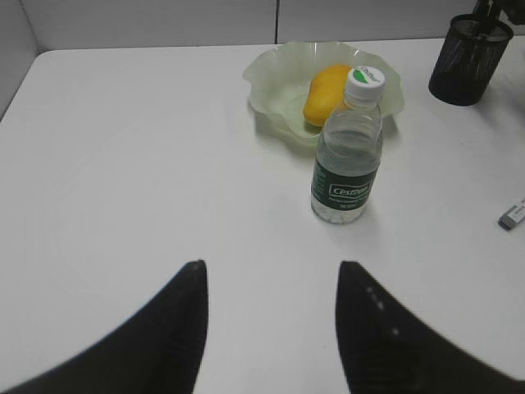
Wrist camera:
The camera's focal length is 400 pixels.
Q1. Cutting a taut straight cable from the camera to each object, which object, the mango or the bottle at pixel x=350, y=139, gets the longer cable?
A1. The mango

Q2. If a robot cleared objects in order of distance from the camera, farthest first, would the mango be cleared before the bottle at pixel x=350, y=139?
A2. Yes

